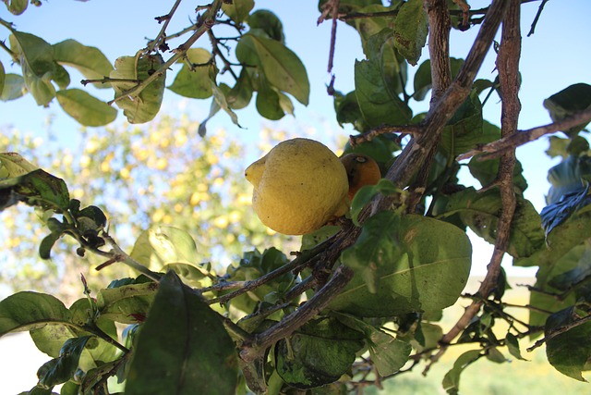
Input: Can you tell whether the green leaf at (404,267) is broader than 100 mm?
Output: no
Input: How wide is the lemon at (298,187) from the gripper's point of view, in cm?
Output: roughly 6.9 cm
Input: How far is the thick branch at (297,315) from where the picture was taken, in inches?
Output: roughly 19.7 in
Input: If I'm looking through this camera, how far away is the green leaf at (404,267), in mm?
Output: roughly 547 mm
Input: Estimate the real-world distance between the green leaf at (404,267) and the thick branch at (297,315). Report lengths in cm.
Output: roughly 9.2 cm
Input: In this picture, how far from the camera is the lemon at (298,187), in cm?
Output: roughly 56.4 cm
